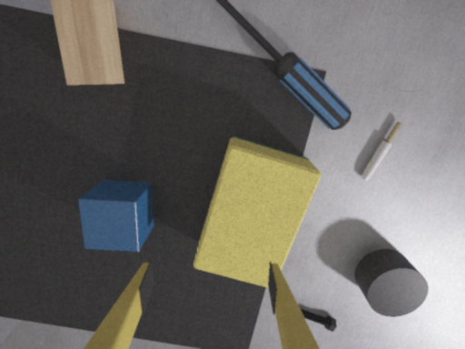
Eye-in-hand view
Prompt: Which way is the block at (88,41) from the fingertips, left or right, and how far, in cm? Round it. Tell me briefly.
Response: I'd say 8 cm to the left.

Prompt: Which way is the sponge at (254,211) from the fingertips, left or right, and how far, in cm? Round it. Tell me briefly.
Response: I'd say 3 cm to the right.

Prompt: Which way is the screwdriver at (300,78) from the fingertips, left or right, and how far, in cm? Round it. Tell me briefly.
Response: I'd say 6 cm to the right.

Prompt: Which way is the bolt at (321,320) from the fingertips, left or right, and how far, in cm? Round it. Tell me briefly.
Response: I'd say 10 cm to the right.

